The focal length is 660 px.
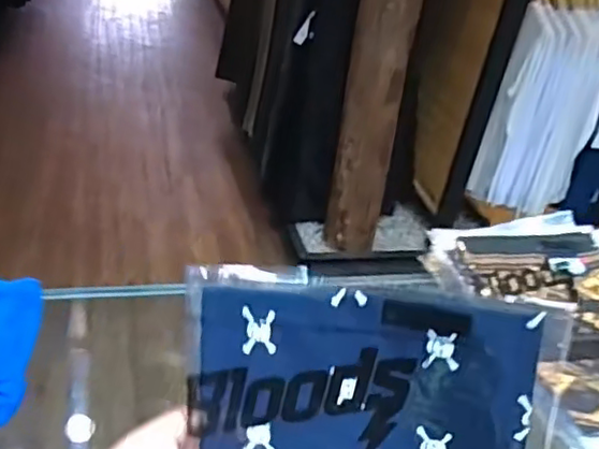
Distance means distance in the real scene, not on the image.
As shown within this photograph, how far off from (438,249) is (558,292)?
143mm

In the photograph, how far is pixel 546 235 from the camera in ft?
2.86

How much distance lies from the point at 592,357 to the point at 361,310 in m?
0.43

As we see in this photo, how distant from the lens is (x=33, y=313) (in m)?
0.68

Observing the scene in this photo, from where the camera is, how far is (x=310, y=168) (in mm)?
2985

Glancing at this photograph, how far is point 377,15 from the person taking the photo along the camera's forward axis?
2.62m

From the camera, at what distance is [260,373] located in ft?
1.31

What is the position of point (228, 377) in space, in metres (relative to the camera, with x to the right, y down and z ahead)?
(-0.045, 0.096, 0.401)

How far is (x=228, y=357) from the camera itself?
15.78 inches

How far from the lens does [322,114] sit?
2911mm

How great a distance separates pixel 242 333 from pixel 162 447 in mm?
88

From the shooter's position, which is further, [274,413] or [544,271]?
[544,271]

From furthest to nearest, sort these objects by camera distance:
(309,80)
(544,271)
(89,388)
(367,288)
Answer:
(309,80) > (89,388) > (544,271) > (367,288)

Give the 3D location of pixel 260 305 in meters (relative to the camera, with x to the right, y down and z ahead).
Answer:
(-0.024, 0.050, 0.396)

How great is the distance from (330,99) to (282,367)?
100.42 inches

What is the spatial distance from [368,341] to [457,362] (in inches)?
2.01

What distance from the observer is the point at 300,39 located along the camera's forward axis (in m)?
2.85

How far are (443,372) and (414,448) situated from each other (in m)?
0.05

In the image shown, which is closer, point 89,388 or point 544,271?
point 544,271

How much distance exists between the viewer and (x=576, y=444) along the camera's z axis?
0.62m

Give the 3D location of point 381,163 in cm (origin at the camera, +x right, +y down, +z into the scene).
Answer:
(34.1, -24.6, 295.4)

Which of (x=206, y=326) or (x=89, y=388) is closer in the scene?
(x=206, y=326)

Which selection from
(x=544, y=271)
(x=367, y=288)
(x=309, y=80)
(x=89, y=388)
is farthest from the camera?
(x=309, y=80)
